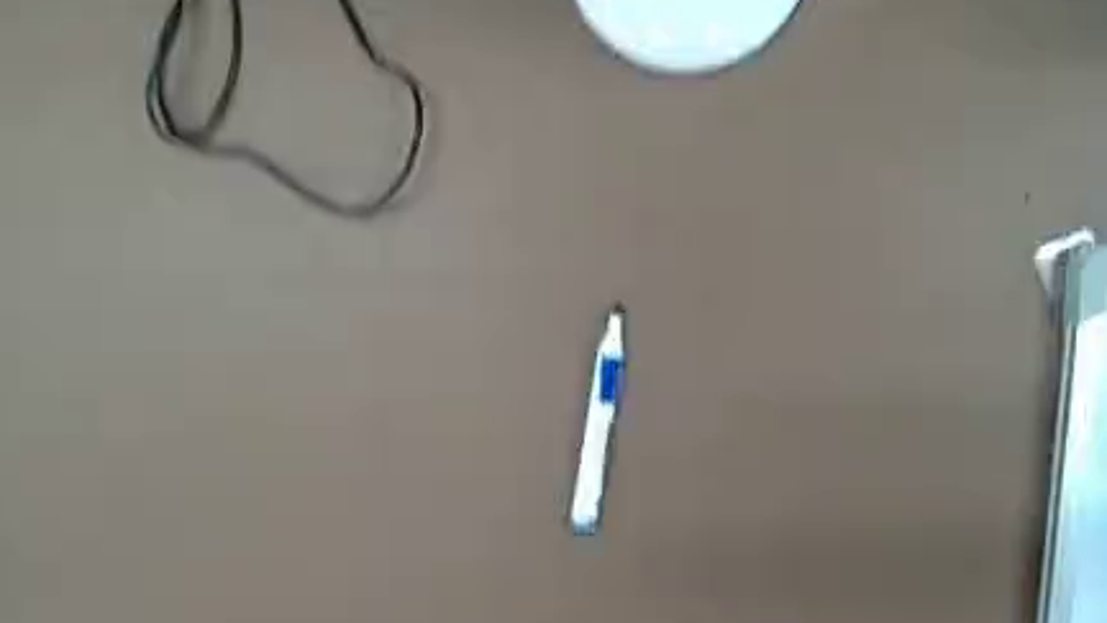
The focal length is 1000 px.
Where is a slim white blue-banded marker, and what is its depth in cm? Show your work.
Position in the image: (613, 355)
Edges: (581, 534), (619, 307)
Apparent size = √((619 - 581)² + (534 - 307)²) = 230 px
Physical size ≈ 13.6 cm
Depth = focal length · physical size / apparent size = 1000 · 13.6 / 230 = 59.1 cm
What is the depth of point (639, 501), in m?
0.597
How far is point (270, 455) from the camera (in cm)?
60.3
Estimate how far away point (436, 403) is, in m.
0.595
